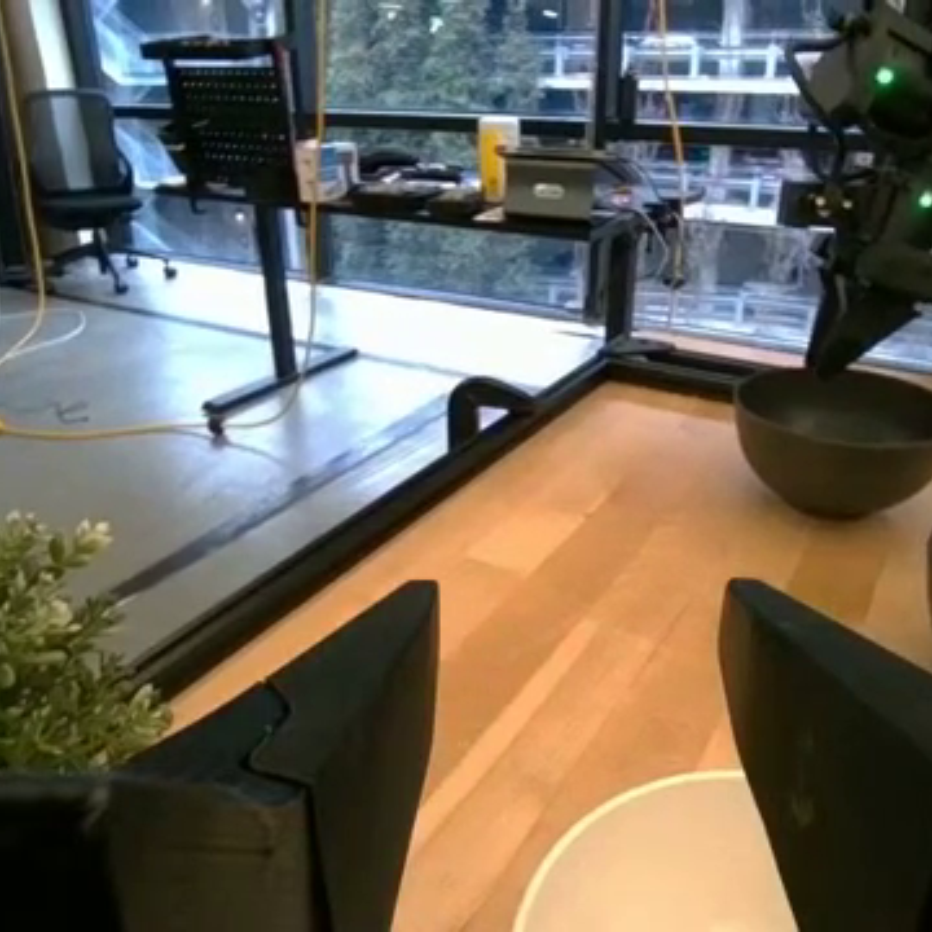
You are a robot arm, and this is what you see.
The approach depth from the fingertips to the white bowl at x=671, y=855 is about 0.115 m.
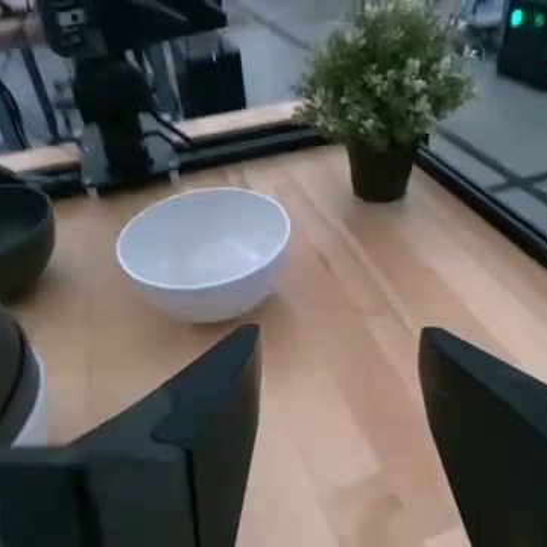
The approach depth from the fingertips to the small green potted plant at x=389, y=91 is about 0.411 m.
